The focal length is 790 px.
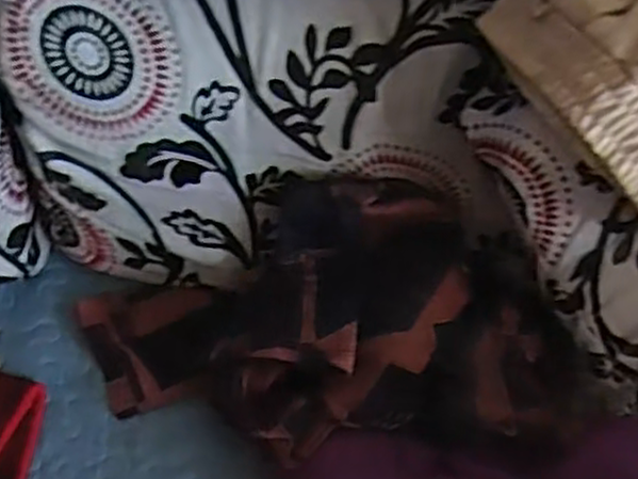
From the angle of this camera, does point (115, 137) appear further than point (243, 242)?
No

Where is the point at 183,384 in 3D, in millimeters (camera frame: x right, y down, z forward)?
(-135, 145, 784)

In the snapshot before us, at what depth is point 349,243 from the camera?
2.279ft

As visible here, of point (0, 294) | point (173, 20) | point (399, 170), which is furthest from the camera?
point (0, 294)

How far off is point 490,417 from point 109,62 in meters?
0.443

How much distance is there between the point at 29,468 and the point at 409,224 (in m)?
0.427

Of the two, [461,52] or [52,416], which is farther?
[52,416]

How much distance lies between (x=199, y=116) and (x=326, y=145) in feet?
0.373

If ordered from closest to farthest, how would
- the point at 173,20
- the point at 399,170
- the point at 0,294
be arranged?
the point at 173,20
the point at 399,170
the point at 0,294

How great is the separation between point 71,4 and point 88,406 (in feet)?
1.254

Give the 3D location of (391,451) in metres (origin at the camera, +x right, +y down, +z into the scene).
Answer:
(0.063, 0.185, 0.686)

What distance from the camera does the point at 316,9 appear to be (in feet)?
2.138

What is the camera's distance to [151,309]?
811 millimetres

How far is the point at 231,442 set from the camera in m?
0.764

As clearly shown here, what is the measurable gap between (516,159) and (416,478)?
0.914ft

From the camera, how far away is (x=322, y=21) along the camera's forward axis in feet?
2.146

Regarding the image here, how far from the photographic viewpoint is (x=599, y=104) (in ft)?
1.779

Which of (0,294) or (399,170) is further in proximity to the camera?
(0,294)

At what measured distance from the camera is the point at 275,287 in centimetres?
73.8

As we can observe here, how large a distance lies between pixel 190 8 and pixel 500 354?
0.396 meters

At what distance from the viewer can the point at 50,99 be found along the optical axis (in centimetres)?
65.3

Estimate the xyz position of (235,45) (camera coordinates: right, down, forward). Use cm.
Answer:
(-6.9, -16.1, 65.5)

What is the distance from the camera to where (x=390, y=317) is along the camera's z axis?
68.6cm
